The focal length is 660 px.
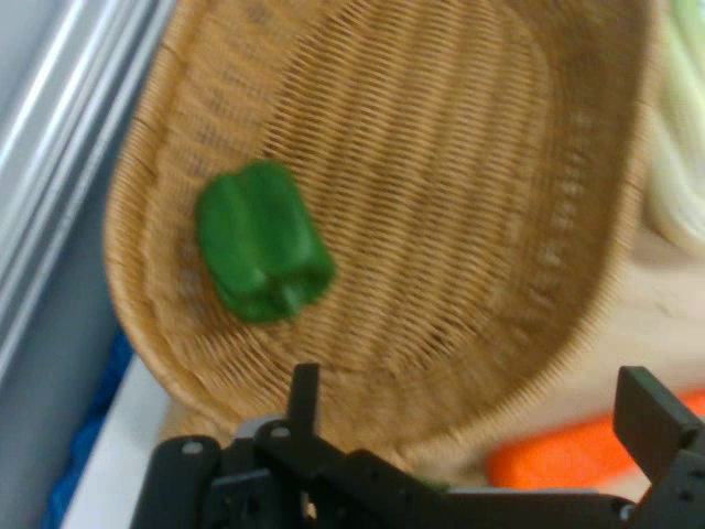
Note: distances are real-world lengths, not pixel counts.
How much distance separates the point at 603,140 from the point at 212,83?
0.23 meters

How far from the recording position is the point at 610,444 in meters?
0.34

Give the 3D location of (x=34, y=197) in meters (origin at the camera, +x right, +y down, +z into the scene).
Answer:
(-0.261, -0.054, 0.551)

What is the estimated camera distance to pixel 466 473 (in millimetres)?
370

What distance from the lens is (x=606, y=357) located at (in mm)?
378

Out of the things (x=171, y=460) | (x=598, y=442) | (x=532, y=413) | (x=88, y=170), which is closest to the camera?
(x=171, y=460)

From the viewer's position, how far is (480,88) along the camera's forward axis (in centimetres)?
42.4

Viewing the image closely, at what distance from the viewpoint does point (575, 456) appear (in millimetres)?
338

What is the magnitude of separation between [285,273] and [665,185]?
211 mm

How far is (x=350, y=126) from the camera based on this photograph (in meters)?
0.43

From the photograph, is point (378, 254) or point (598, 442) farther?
point (378, 254)

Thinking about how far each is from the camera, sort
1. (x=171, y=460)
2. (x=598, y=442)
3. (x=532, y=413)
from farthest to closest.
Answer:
(x=532, y=413) → (x=598, y=442) → (x=171, y=460)

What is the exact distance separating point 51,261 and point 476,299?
375 millimetres

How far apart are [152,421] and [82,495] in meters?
0.06

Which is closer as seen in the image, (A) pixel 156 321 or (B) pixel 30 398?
(A) pixel 156 321

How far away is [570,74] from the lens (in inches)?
16.20

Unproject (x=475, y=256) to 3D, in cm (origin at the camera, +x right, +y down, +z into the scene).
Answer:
(7.3, -0.4, 39.6)

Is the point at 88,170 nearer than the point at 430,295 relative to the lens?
No

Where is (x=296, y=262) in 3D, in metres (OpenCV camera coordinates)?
(-0.029, 0.000, 0.344)

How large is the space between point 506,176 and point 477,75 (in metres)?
0.07

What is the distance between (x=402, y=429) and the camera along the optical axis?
0.34 meters

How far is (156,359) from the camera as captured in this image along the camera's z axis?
340 millimetres

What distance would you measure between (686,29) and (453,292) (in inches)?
8.26
